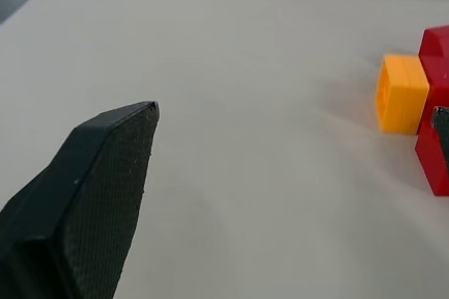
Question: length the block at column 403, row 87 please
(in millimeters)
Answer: Roughly 42 millimeters.

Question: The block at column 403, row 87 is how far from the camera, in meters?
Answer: 0.201 meters from the camera.

